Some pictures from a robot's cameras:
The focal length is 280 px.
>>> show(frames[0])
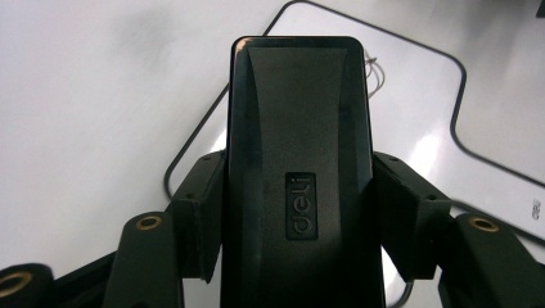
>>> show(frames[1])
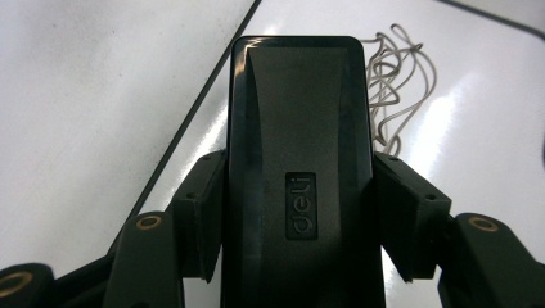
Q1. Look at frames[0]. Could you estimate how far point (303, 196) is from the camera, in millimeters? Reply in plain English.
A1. I'd estimate 79 millimeters.

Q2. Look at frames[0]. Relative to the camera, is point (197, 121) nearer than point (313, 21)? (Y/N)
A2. Y

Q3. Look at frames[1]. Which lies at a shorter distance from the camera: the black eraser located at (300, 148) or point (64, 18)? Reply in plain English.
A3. Looks like the black eraser located at (300, 148).

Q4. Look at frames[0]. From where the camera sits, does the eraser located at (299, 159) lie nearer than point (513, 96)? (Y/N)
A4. Y

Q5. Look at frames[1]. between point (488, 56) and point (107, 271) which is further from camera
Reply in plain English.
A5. Point (488, 56) sits farther back.

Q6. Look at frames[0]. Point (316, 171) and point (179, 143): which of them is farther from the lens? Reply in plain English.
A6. Point (179, 143).

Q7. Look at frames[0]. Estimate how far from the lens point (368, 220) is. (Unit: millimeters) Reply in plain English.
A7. The depth is 78 millimeters.

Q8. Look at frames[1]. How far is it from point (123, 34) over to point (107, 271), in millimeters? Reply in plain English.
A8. roughly 140 millimeters

